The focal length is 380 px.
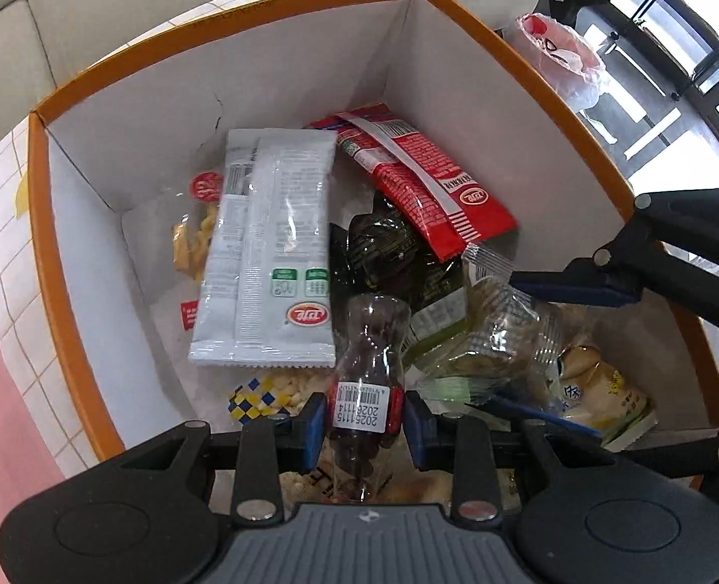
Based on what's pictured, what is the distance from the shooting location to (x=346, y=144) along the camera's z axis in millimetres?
221

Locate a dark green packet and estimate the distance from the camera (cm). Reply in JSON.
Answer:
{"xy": [393, 245], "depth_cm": 19.0}

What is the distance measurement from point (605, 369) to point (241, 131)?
236 mm

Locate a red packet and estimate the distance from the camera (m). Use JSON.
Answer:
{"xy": [428, 180], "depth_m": 0.202}

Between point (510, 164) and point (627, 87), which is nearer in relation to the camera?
point (510, 164)

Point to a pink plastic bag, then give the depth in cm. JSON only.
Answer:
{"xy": [559, 39], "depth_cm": 67.1}

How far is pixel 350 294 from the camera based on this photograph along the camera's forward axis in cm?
18.6

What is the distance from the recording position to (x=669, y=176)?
1294 mm

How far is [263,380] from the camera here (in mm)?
162

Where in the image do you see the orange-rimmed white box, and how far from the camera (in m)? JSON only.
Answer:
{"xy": [264, 78], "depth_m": 0.182}

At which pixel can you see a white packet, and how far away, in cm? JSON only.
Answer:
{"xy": [269, 245], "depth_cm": 17.6}

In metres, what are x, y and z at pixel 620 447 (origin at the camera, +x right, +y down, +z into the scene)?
(0.131, 0.076, 0.143)

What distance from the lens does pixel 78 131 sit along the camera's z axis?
13.1 cm

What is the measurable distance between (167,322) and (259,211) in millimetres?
85

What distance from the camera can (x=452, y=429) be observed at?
0.332ft

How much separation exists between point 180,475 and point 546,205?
0.20m

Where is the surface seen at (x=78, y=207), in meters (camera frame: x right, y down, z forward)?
(-0.129, -0.040, 0.135)

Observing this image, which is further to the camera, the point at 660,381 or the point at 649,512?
the point at 660,381

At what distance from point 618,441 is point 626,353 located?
4.7 centimetres

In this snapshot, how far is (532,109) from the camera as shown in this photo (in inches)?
6.09

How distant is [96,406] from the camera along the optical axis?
8.5 centimetres

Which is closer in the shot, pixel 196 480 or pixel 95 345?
pixel 196 480
